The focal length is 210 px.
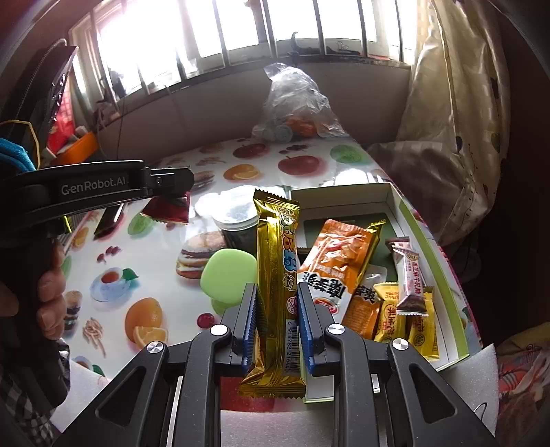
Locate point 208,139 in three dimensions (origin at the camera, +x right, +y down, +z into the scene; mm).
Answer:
(-205, -296, 590)

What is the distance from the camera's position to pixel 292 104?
0.413 meters

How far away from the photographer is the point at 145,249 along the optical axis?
11.70 inches

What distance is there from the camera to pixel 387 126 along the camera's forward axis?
1.849 ft

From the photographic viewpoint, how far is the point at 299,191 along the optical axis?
0.273m

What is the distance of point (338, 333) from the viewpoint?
2.83 inches

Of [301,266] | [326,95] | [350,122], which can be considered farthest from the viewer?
[350,122]

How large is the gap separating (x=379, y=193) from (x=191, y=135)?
0.570m

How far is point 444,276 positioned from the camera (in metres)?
0.152

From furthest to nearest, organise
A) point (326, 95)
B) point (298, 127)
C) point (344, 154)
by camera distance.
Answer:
point (326, 95) > point (298, 127) > point (344, 154)

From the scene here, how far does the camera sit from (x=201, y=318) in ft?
0.682

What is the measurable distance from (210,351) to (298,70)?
49.7 centimetres

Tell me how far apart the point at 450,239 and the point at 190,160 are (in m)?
0.727

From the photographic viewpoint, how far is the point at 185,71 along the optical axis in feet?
1.495

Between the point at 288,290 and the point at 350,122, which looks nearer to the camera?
the point at 288,290

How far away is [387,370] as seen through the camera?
2.23 inches

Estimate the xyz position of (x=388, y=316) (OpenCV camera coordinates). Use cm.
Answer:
(9.8, 7.1, 15.3)

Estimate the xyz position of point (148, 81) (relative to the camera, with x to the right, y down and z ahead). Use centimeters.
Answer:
(-40.1, -48.8, 45.4)

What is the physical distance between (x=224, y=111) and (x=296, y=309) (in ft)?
2.016

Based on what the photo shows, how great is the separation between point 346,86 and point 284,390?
2.274 feet

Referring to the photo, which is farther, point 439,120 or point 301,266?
point 439,120

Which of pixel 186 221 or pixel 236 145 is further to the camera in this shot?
pixel 236 145

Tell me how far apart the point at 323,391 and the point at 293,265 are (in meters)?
0.124
